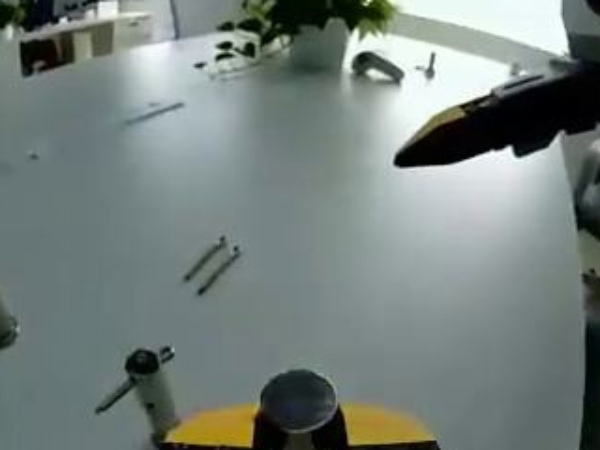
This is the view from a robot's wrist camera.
> Work out how far the upright metal pin @ (300, 430) is from the camera's viewpoint. Tell me briefly.
The z-distance from the camera to the upright metal pin @ (300, 430) is 8.8 centimetres.
> Work out how far the spot at (222, 261) is from the camera's viewpoint. Tell me briefly.
The z-distance from the camera to the spot at (222, 261) is 27.9 centimetres.
> Work out how far the spot at (169, 212) is from the camera's viewpoint. Tell me briefly.
The z-distance from the camera to the spot at (169, 212) is 32.7 centimetres.
> Work out how far the spot at (285, 344) is from the camera's viewpoint. Tell me briefly.
The z-distance from the camera to the spot at (285, 344) is 22.3 centimetres.
> Work out how far the spot at (57, 175) is from the camera's viewpoint. Tell me briefly.
The z-distance from the camera to the spot at (57, 175) is 36.9 centimetres.
